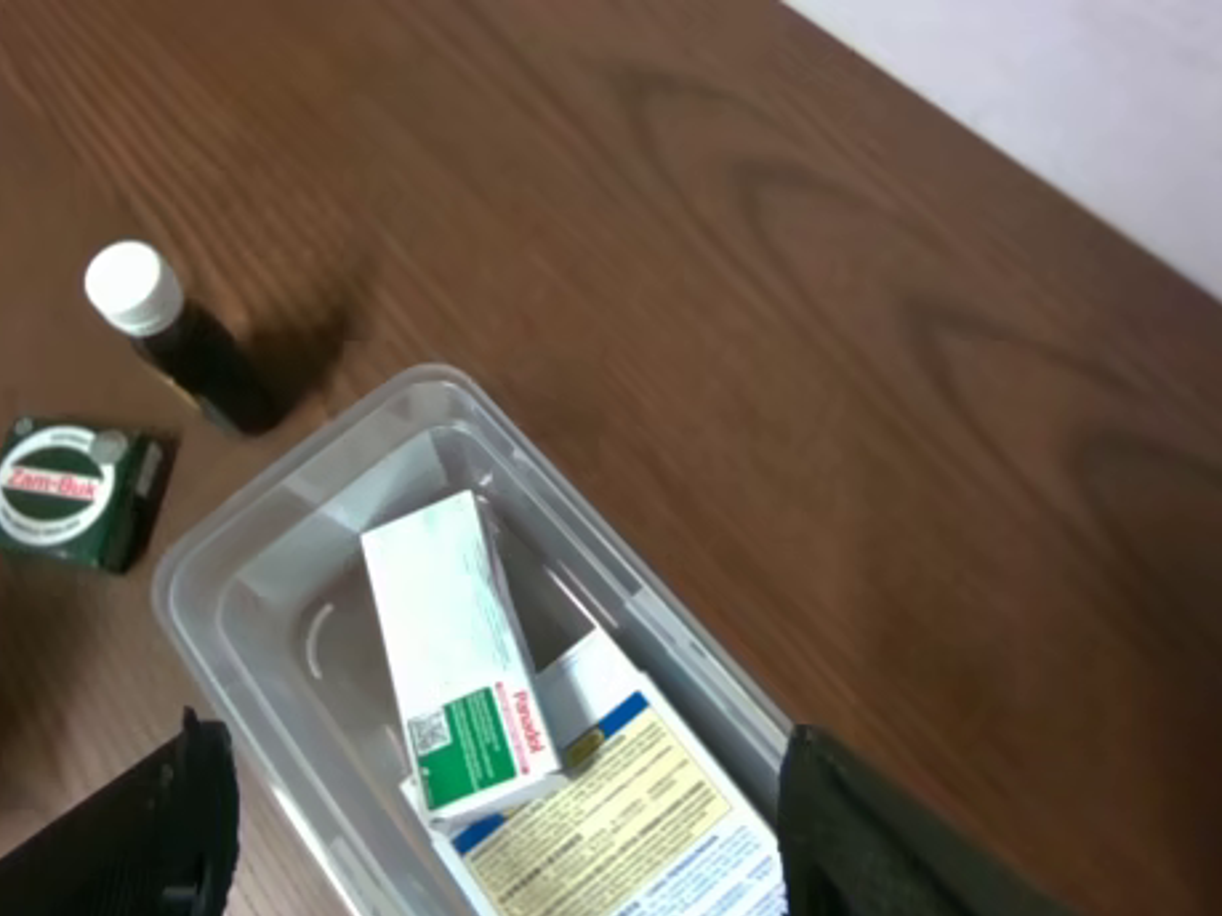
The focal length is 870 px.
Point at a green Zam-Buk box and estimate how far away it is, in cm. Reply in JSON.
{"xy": [67, 501], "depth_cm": 37.9}
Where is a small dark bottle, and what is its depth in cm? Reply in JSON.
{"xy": [174, 331], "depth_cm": 32.8}
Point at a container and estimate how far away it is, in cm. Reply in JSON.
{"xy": [262, 595], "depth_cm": 34.5}
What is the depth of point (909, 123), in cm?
44.1
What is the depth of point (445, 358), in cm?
41.6
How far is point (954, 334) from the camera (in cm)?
40.0
